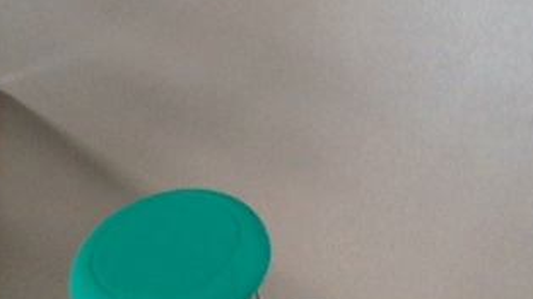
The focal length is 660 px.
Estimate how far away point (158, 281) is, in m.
0.120
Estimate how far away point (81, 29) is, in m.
0.396
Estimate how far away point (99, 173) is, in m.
0.409
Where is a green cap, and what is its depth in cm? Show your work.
Position in the image: (173, 263)
Edge pixels: (73, 270), (269, 261)
Size in pixels = √((269 − 73)² + (270 − 261)²) = 196 px
Physical size ≈ 3.7 cm
Depth = focal length × physical size / size in pixels = 660 × 3.7 / 196 = 12.5 cm
